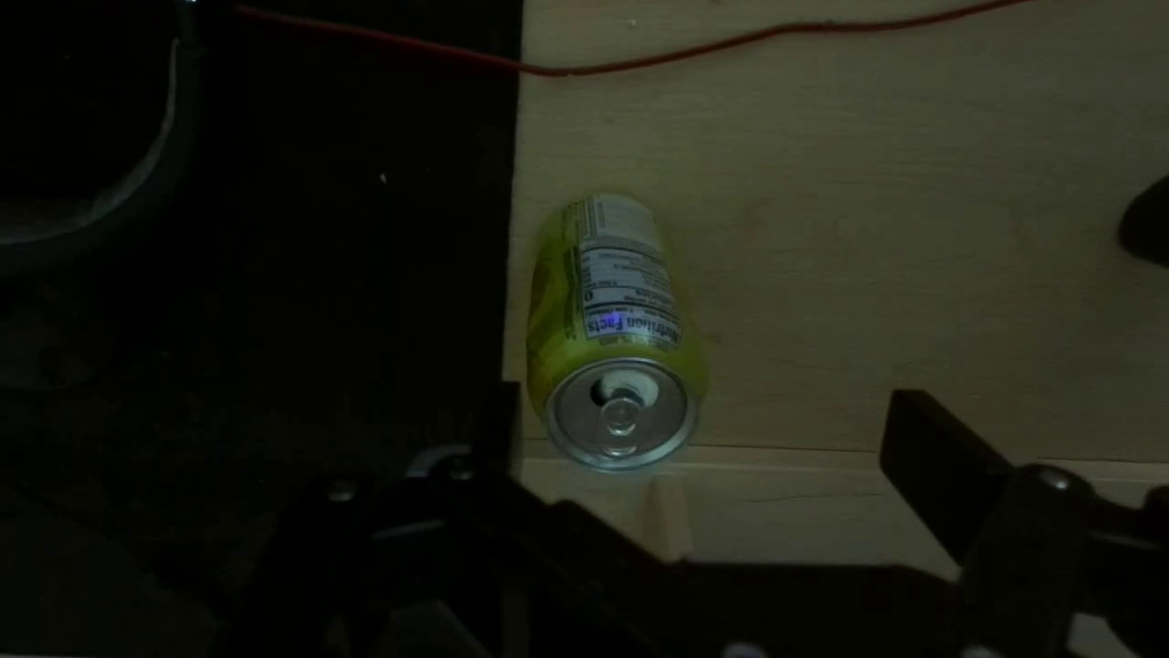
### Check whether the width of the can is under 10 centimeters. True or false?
true

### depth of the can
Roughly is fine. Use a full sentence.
The can appears at a camera distance of 22 centimeters.

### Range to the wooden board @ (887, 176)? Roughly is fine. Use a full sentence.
The depth at the wooden board @ (887, 176) is 31 centimeters.

